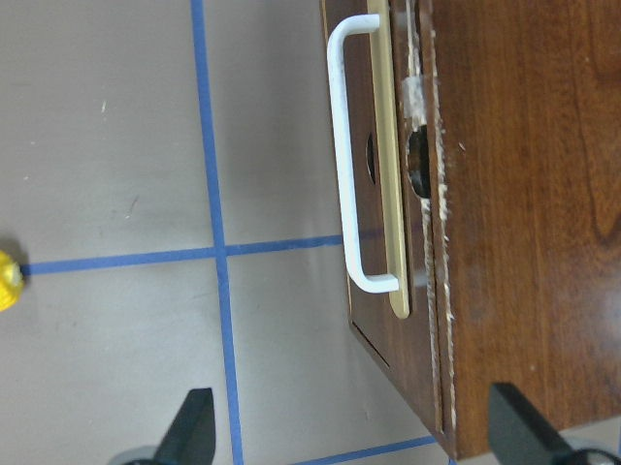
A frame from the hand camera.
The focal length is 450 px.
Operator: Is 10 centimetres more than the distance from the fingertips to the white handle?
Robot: No
